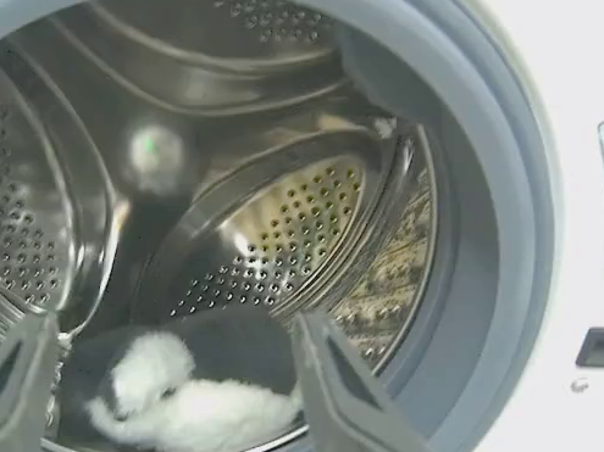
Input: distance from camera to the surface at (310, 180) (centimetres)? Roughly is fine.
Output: About 66 cm from the camera.
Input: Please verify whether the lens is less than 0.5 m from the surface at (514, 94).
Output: Yes.
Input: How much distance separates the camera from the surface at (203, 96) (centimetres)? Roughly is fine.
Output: 60 cm, roughly.
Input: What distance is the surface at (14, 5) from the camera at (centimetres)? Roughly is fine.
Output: I'd say 21 cm.
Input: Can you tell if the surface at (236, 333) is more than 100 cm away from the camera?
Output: No.
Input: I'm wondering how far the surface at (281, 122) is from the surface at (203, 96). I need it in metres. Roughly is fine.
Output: Just about 0.08 m.
